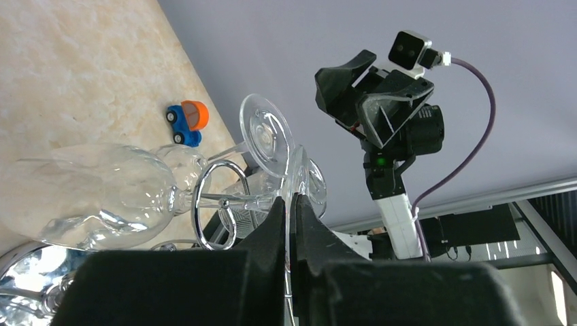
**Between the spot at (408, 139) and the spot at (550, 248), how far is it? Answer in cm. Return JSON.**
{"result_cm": 459.1}

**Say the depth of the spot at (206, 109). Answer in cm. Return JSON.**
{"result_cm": 63.2}

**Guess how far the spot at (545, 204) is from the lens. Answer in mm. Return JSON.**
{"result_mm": 3908}

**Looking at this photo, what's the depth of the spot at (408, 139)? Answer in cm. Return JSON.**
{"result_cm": 43.5}

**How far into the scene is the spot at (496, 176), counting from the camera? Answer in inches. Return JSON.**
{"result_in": 31.6}

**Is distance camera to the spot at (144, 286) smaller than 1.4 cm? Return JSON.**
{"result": false}

